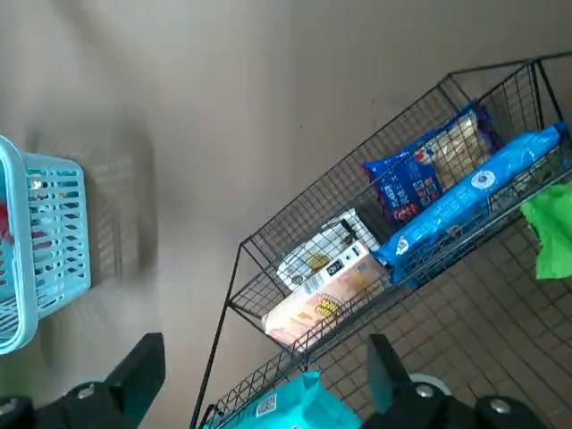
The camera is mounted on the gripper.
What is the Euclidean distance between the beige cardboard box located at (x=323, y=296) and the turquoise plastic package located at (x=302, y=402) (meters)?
0.182
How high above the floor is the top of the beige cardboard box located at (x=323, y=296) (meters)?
0.207
